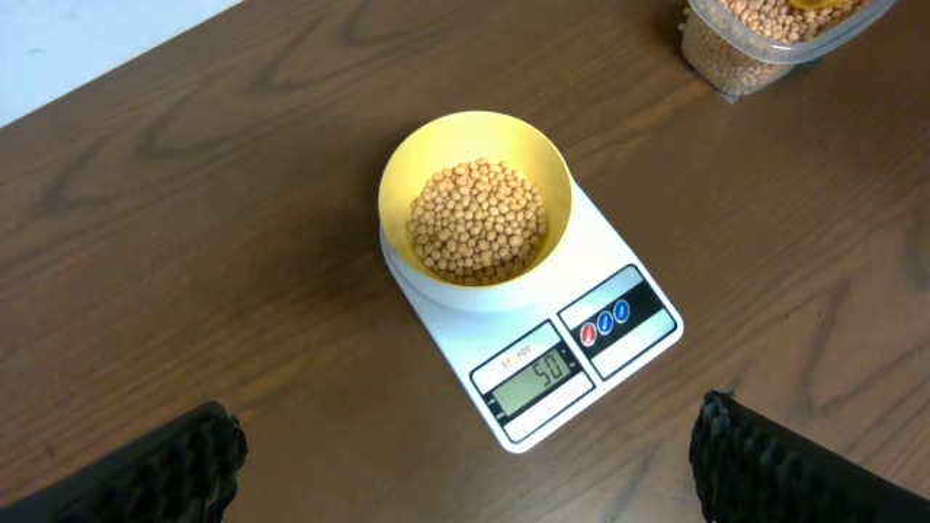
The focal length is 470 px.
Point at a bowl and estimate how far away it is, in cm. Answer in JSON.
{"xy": [462, 137], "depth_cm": 32.2}
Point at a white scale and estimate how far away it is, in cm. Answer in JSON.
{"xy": [541, 356], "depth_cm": 32.0}
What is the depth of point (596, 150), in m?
0.39
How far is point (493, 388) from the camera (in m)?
0.31
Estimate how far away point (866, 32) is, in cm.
42.8
